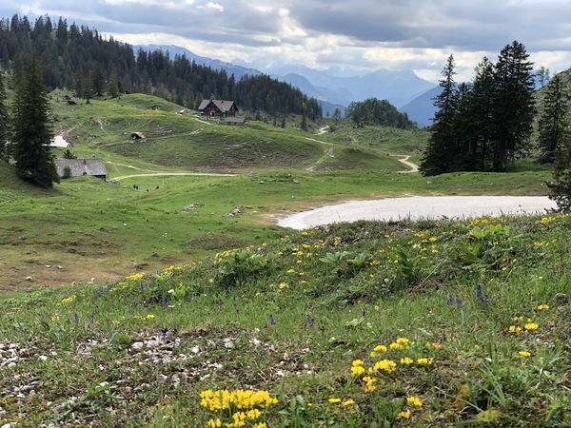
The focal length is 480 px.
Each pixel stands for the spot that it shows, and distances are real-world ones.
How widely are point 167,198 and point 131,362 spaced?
46910 mm

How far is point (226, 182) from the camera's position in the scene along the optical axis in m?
56.0

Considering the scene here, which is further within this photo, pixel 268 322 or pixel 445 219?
pixel 445 219

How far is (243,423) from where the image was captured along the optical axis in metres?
4.35

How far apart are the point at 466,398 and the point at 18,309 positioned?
1365 centimetres

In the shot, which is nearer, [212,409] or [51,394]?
[212,409]

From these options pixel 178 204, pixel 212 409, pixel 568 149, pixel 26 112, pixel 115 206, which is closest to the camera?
pixel 212 409

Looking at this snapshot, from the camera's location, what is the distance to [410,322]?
22.8ft

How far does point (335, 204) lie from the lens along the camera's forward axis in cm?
4300

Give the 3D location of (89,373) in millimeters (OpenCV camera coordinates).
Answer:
(-2601, 2120, 6328)

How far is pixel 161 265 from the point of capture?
2628cm

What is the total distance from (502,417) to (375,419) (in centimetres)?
108

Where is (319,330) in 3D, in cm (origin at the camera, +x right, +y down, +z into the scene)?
(52, 180, 734)

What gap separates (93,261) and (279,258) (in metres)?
17.0

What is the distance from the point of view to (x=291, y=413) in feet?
15.0

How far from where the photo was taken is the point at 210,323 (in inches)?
319

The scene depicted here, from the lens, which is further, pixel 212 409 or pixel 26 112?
pixel 26 112

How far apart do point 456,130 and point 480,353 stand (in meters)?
63.7

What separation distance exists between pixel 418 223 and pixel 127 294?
8.47 metres

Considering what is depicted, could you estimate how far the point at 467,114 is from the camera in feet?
207

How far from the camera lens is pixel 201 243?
100 feet

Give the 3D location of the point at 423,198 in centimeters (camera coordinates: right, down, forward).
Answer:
(1283, -145, 4409)

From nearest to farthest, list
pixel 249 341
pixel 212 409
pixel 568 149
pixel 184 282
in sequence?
pixel 212 409 → pixel 249 341 → pixel 184 282 → pixel 568 149
